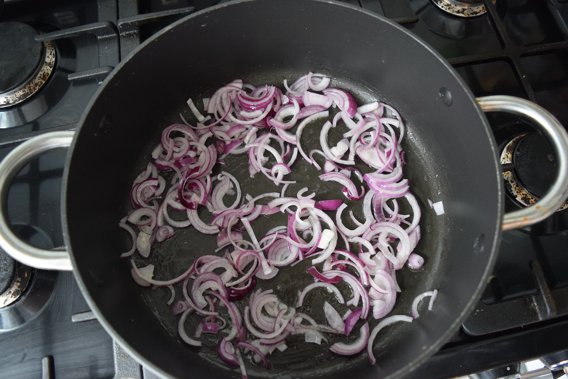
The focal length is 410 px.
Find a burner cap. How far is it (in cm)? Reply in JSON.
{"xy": [534, 164], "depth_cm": 33.8}
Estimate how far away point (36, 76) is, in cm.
36.1
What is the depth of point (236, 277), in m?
0.359
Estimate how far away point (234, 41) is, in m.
0.367
